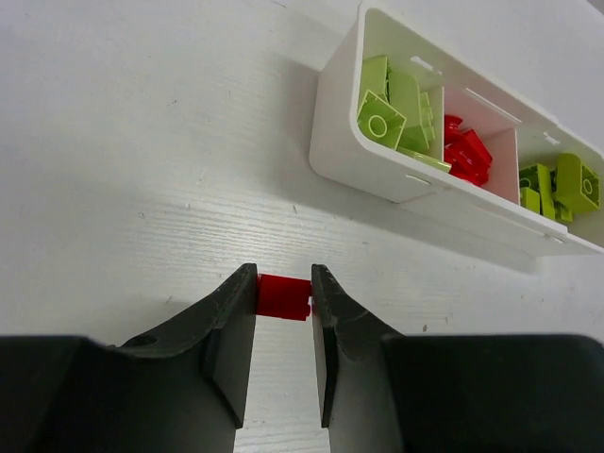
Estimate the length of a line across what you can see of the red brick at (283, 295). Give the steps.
True span: about 1.6 cm
Opposite edges: (280, 318), (286, 277)
Span in the image = sqrt((286 - 280)^2 + (318 - 277)^2) = 41 px
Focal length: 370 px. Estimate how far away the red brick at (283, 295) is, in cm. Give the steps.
Depth = focal length * true span / span in the image = 370 * 1.6 / 41 = 14.4 cm
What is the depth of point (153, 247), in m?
0.187
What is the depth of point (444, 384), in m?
0.031
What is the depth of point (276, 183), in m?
0.230
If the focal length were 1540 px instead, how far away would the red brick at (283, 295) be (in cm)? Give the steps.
Depth = focal length * true span / span in the image = 1540 * 1.6 / 41 = 60.1 cm
